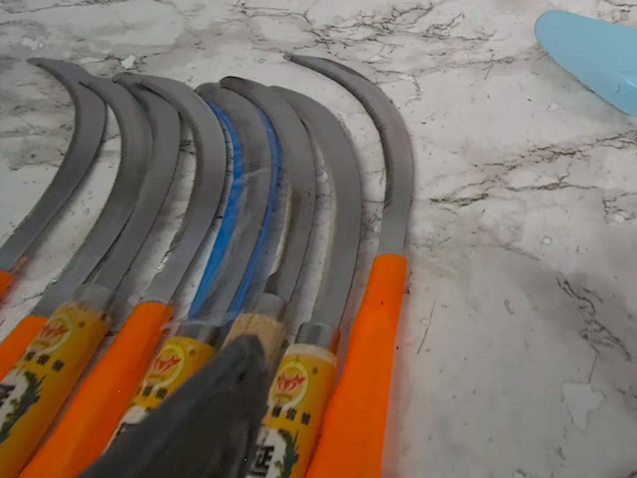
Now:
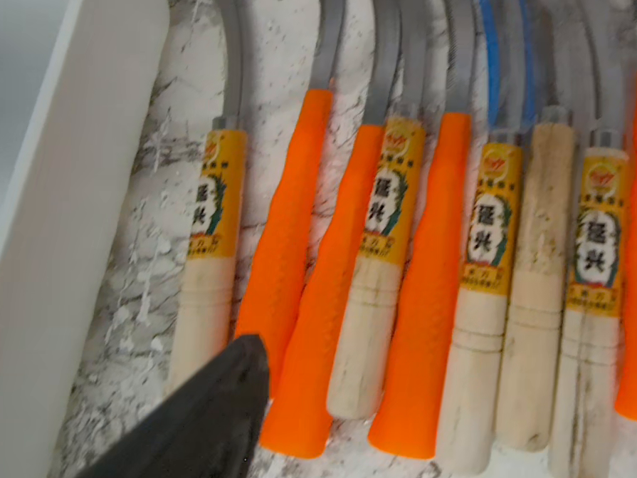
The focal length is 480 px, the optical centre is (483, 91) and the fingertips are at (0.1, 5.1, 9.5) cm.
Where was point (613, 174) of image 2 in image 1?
[304, 377]
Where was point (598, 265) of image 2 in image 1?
out of view
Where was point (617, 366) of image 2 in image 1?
out of view
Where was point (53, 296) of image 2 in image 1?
out of view
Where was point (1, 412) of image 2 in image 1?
out of view
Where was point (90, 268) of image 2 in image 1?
out of view
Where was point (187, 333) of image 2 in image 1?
out of view
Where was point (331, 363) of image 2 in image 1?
out of view
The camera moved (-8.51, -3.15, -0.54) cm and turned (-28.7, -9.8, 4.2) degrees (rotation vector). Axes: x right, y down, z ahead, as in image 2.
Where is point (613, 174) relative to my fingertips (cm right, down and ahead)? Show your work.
In image 1: (304, 377)
Lens distortion: small
Corrected for the turn = (304, 377) rotated by (28.7, 9.8, -4.2) degrees = (422, 110)
Disparity in x = 422 − 613 = -191 px
Pixels from centre = 422 − 483 = -61 px
Depth = (focal length × move right − pixels from centre × move ahead) / disparity = (480 × (-8.51) − (-61) × (-0.54)) / (-191) = (-4084.8 − 32.94) / (-191) = -4117.74 / (-191) = 21.6 cm
Right of the camera ≈ 5.9 cm
Down from the camera ≈ 3.5 cm
Offset = (right, down, depth) − fingertips = (5.9, 3.5, 21.6) − (0.1, 5.1, 9.5) = (5.8, -1.6, 12.1) cm
Is that point where the fingertips would close? no
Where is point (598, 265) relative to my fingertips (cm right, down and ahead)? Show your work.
In image 1: out of view, so can't triangulate
Depth by eye ≈ 20.0 cm
Right of the camera ≈ 4.8 cm
Down from the camera ≈ 6.8 cm
Offset = (right, down, depth) − fingertips = (4.8, 6.8, 20.0) − (0.1, 5.1, 9.5) = (4.7, 1.7, 10.5) cm
Is that point where the fingertips would close? no
